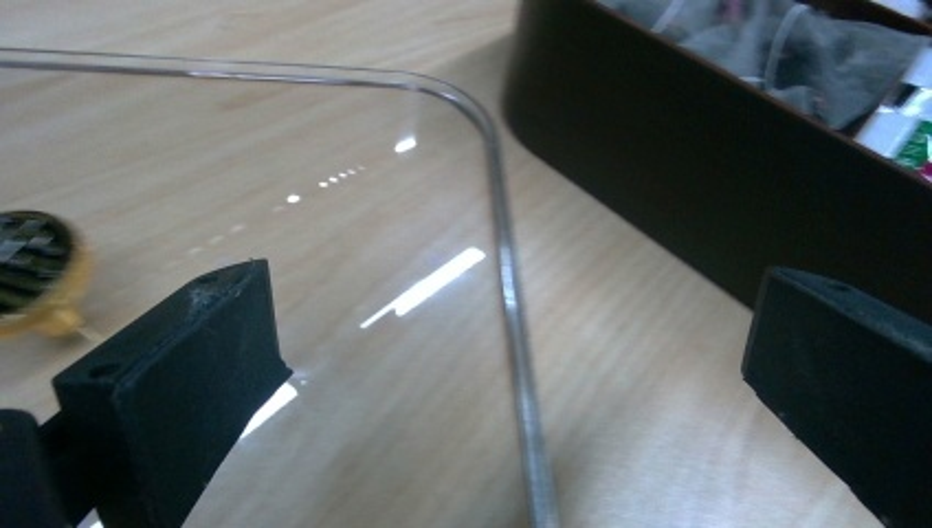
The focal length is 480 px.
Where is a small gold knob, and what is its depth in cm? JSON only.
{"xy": [34, 269], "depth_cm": 10.5}
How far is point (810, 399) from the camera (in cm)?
7.0
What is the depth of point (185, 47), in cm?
21.2
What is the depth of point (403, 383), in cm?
13.3
